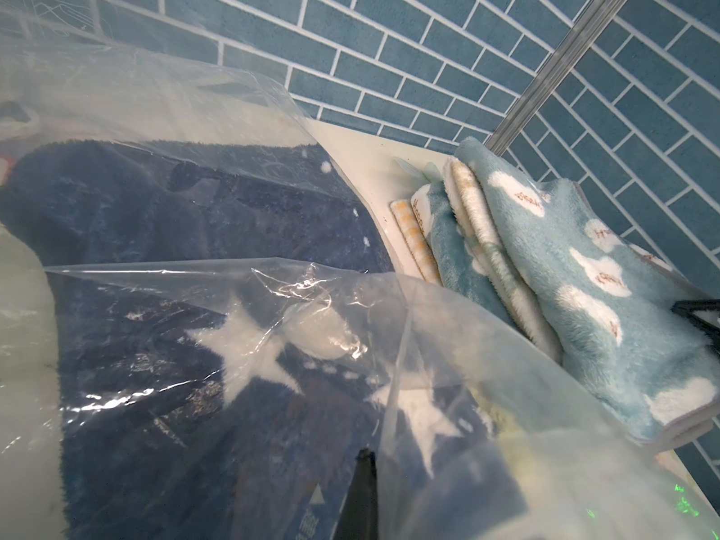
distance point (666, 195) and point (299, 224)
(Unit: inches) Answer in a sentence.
A string stretched from point (666, 195) to point (299, 224) would measure 22.7in.
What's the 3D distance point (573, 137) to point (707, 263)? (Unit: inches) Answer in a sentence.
Point (573, 137) and point (707, 263) are 11.4in apart.
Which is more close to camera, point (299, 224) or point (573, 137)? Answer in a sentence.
Of point (573, 137) and point (299, 224), the one nearer the lens is point (299, 224).
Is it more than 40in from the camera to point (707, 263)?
No
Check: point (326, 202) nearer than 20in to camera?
Yes
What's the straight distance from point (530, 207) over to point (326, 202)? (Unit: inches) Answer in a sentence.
The segment joining point (530, 207) and point (326, 202) has a length of 8.3in.
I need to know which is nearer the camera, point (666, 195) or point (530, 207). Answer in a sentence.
Point (666, 195) and point (530, 207) differ in depth, and the closer of them is point (530, 207).
